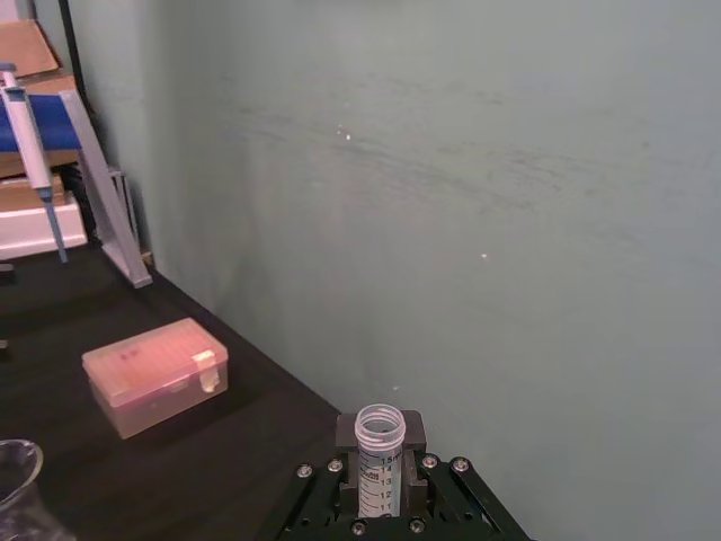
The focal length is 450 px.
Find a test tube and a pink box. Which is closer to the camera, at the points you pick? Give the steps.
Test tube: pixel (379, 422), depth ≈ 15.2 cm
Pink box: pixel (149, 377), depth ≈ 41.5 cm
Comparison: 15.2 < 41.5
Answer: test tube
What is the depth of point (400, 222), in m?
0.79
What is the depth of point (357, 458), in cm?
14.3
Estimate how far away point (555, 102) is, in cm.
55.6
